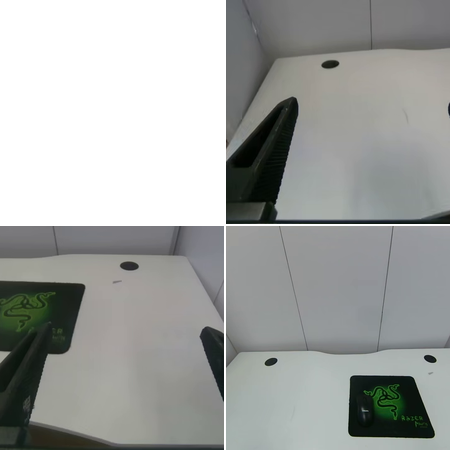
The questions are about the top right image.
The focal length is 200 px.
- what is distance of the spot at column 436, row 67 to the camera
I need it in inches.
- Looks like 23 in.
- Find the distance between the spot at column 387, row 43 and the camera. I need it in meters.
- Looks like 0.73 m.
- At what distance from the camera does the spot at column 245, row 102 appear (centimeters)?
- It's 55 cm away.
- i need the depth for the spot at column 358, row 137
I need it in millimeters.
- Somewhere near 410 mm.
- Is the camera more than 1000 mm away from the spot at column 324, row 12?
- Nope
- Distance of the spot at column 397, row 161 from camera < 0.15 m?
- Nope
